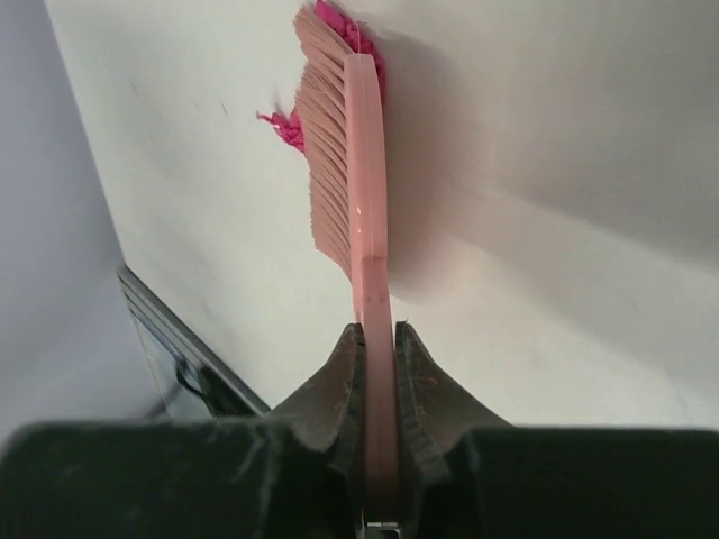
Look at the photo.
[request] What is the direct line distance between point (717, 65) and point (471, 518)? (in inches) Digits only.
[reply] 5.2
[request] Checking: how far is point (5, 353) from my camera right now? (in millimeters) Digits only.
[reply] 623
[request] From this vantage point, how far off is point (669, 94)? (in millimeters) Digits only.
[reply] 123
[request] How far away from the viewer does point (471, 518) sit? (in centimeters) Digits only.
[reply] 3.1
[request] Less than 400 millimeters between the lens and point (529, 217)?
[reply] Yes.
